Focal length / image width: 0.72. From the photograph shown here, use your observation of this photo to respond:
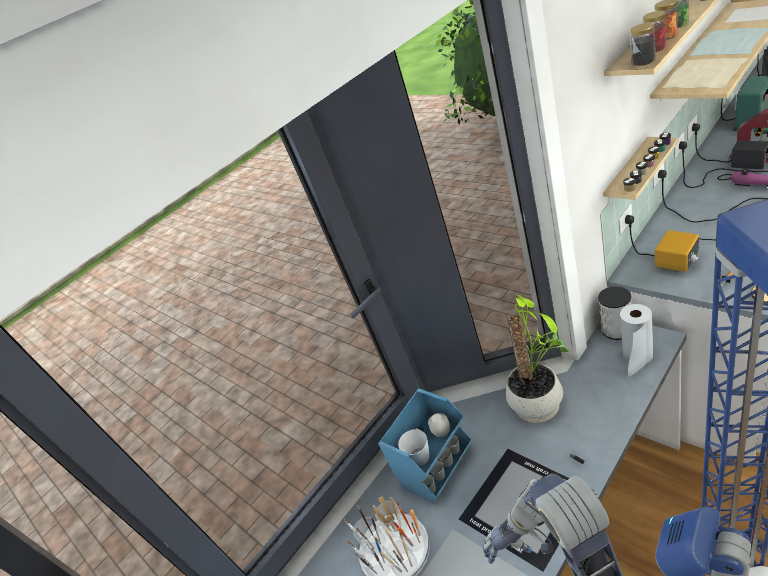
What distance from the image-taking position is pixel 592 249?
6.881 ft

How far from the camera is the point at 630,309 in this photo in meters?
2.025

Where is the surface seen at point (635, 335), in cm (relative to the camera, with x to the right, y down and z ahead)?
(88.0, 16.6, 195.4)

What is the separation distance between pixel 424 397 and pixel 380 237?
1.952 ft

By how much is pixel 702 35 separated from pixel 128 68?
2661 mm

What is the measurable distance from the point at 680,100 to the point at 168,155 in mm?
2498

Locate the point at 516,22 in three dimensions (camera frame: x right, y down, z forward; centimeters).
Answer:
(34.5, -69.2, 145.5)

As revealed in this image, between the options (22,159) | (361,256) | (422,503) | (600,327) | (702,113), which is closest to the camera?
(22,159)

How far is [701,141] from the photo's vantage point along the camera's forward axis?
9.180ft

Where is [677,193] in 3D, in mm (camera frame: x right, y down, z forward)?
(1347, -434, 2562)

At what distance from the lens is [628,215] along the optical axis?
2.244 m

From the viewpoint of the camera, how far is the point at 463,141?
611.2 centimetres

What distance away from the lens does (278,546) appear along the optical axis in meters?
1.825

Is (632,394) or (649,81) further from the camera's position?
(649,81)

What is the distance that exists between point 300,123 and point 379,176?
0.304 m

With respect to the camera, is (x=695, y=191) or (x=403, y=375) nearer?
(x=403, y=375)

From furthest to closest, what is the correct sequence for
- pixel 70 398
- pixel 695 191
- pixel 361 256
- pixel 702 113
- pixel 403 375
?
1. pixel 702 113
2. pixel 695 191
3. pixel 403 375
4. pixel 361 256
5. pixel 70 398

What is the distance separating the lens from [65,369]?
198.21 inches

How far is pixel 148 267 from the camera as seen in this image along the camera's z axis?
6121 mm

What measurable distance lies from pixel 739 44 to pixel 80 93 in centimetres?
257.6

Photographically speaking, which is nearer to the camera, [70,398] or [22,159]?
[22,159]

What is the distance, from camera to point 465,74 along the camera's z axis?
5.436 meters

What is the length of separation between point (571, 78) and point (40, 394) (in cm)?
164.3
